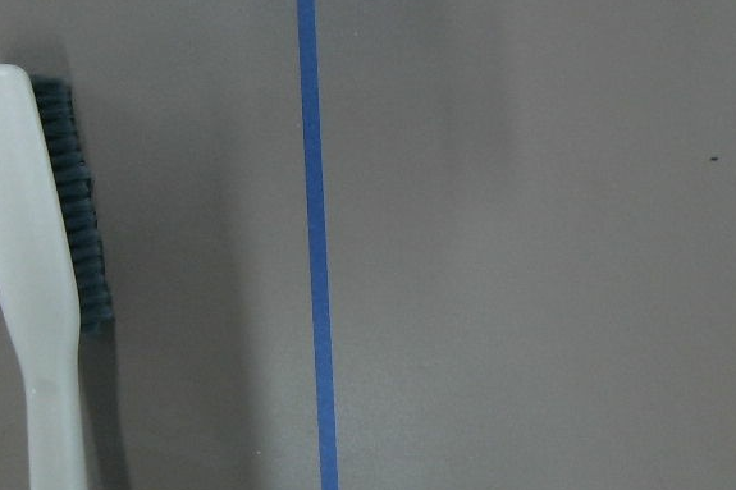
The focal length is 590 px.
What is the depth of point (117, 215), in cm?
34.1
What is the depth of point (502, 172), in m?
0.34
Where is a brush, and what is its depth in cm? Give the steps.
Pixel: (28, 169)
Edges: (0, 303), (105, 283)
Apparent size = sqrt((105 - 0)^2 + (303 - 283)^2) = 107 px
Physical size ≈ 5.6 cm
Depth = focal length * physical size / apparent size = 590 * 5.6 / 107 = 30.9 cm
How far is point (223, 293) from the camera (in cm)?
34.3
